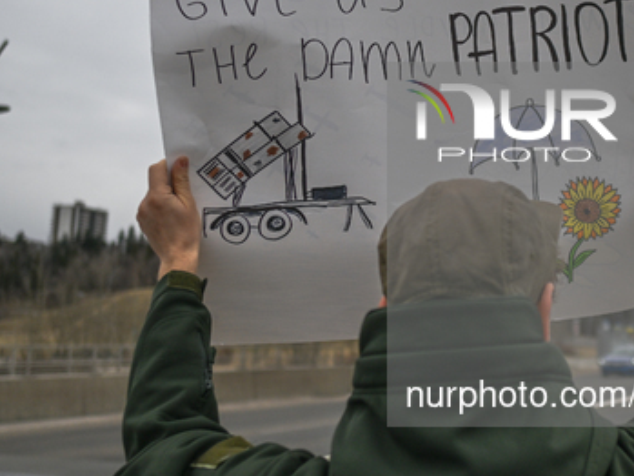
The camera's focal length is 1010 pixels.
Question: Which one is less deep in the scene, the beige cap or the protest sign?
Answer: beige cap

